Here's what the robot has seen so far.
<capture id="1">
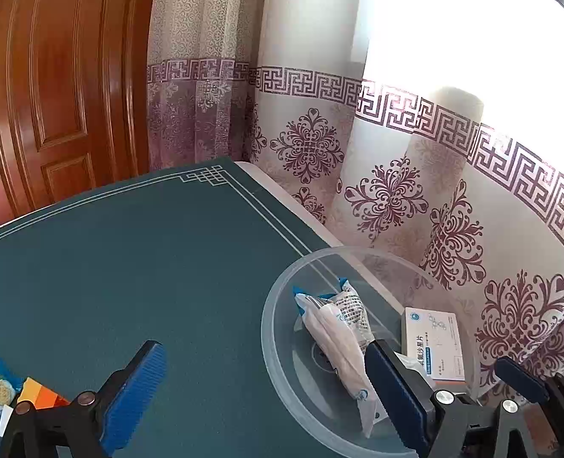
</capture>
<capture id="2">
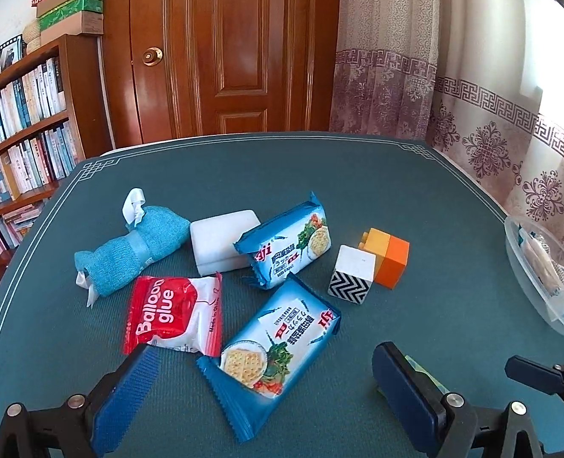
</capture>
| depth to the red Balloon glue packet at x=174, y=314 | 15.0 cm |
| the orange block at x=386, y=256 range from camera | 19.6 cm |
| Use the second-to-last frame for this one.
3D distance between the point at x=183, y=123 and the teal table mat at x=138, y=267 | 33.3 cm |
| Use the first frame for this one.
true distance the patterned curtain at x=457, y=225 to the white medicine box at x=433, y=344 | 12.7 cm |
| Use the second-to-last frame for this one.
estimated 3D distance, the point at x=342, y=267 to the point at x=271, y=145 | 26.8 cm |
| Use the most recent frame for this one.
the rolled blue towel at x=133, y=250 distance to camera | 18.7 cm |
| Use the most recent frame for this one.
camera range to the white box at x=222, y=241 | 20.1 cm |
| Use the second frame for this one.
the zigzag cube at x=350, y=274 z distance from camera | 18.1 cm |
